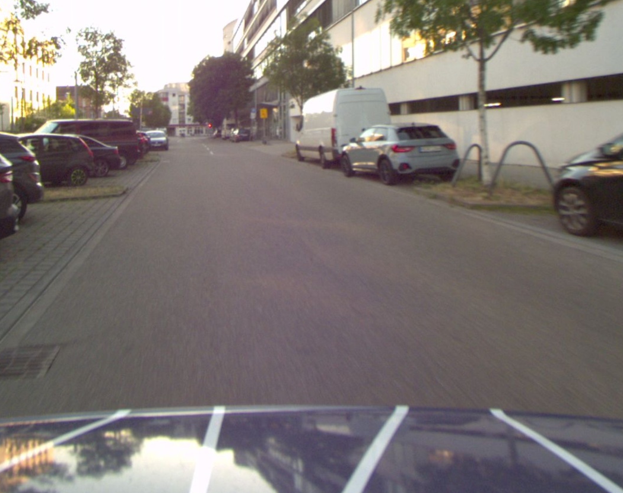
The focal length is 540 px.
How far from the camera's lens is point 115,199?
1198cm

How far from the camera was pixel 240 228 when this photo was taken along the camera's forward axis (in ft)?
29.0

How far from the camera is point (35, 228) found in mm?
8600

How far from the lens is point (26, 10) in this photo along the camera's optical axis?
1000 cm

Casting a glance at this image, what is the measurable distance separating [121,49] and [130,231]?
18.5 meters

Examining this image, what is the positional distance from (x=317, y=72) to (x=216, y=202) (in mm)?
14856

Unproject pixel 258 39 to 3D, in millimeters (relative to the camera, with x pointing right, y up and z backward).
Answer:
(-7134, 27799, -69763)

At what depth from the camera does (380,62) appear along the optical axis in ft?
87.6

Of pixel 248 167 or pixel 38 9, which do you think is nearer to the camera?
pixel 38 9

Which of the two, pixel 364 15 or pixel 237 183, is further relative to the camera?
pixel 364 15

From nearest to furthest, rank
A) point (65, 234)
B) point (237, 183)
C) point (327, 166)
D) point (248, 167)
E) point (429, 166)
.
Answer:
point (65, 234)
point (429, 166)
point (237, 183)
point (327, 166)
point (248, 167)

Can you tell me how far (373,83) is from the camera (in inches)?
1113

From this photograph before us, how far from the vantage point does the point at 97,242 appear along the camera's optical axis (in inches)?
316

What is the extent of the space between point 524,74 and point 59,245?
13.9m

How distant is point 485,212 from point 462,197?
1269 millimetres

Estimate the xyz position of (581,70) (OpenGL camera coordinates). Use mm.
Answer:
(6545, 4395, -14079)

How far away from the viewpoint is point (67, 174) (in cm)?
1332

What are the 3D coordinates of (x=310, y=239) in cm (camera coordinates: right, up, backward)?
(-8, 12, -804)

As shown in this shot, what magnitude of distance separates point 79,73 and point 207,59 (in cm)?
3647

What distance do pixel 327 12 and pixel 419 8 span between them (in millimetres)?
28753

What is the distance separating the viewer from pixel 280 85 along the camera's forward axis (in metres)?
26.1

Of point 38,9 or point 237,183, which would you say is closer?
point 38,9

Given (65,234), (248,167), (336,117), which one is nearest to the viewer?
(65,234)
